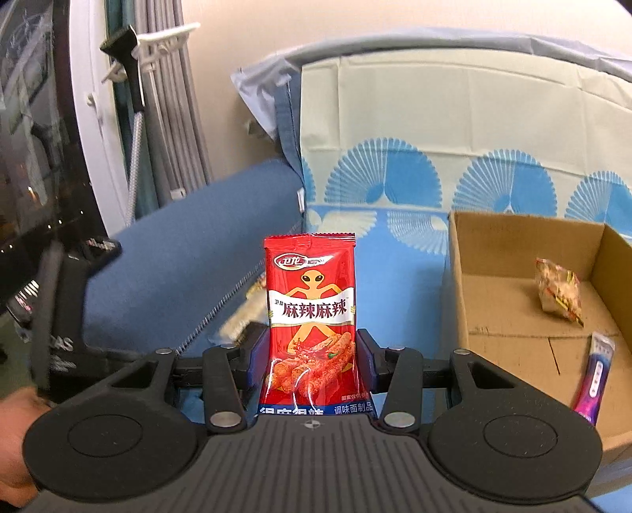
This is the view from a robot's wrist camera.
how far away is the point at (188, 234) from the camera in this shot
Answer in cm. Use a full sentence. -> The camera sees the point at (188, 234) at a depth of 38.8 centimetres.
the depth at the point at (196, 205) in cm? Use a full sentence. -> The estimated depth of the point at (196, 205) from the camera is 45.7 centimetres.
The point at (184, 164) is how far from the camera in cm? Use a full sentence. -> Along the camera's viewing axis, the point at (184, 164) is 91.7 centimetres out.
If you measured straight from the point at (184, 164) to the point at (464, 324) with a ruler, what would you get in cm? Use a full sentence. -> The 3D distance between the point at (184, 164) and the point at (464, 324) comes to 99.6 centimetres.
How far is the point at (464, 324) from where the picture was taken in cm? Use a full sentence. -> In camera coordinates, the point at (464, 324) has a depth of 19.4 centimetres.
